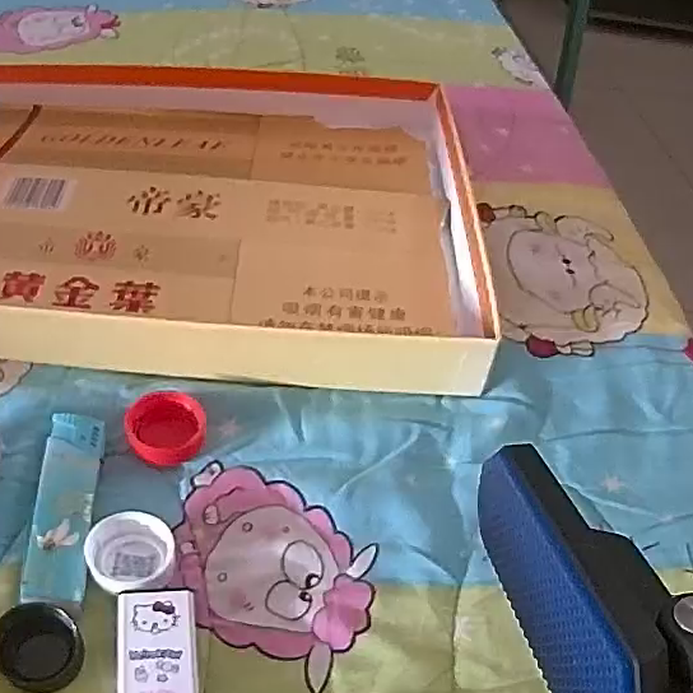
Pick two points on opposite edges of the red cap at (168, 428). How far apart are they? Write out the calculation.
Physical size ≈ 3.2 cm
Edge pixels: (125, 432), (205, 426)
Size in the image = √((205 − 125)² + (432 − 426)²) = 80 px
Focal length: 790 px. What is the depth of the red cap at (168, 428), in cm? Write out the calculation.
Depth = focal length × physical size / size in the image = 790 × 3.2 / 80 = 31.6 cm
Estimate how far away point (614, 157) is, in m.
1.471
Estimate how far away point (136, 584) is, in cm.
24.0
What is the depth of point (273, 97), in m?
0.491
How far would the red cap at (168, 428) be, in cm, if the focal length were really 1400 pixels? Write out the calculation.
Depth = focal length × physical size / size in the image = 1400 × 3.2 / 80 = 56.0 cm
